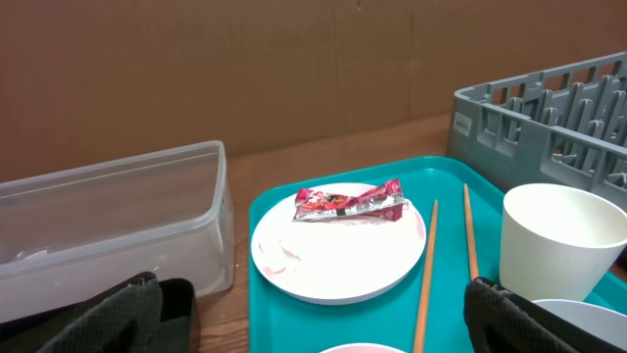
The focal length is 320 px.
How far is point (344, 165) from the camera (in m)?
0.53
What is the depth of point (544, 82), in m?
0.49
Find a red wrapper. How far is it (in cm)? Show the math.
Position in the image: (320, 206)
Endpoints: (295, 200), (404, 200)
Size in pixels = 404 - 295 = 109 px
Actual size: about 13.2 cm
Depth = focal length * actual size / size in pixels = 320 * 13.2 / 109 = 38.8 cm
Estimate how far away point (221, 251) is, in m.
0.30
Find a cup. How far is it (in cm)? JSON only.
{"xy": [564, 226], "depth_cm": 25.1}
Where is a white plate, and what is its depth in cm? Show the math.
Position in the image: (358, 259)
Endpoints: (250, 246), (421, 255)
Size in pixels = sqrt((421 - 250)^2 + (255 - 246)^2) = 171 px
Actual size: about 17.4 cm
Depth = focal length * actual size / size in pixels = 320 * 17.4 / 171 = 32.6 cm
